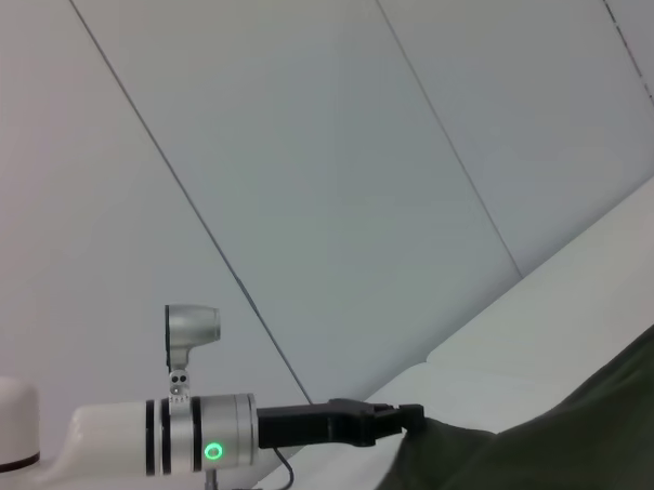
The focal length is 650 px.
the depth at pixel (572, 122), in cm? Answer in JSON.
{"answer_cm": 106.2}
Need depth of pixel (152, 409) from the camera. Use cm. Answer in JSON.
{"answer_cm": 51.8}
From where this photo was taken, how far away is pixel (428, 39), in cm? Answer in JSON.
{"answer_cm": 96.4}
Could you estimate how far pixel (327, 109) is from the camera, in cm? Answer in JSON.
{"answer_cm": 90.0}
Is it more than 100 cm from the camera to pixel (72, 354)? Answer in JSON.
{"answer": false}
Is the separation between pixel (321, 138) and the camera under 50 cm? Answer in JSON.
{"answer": false}
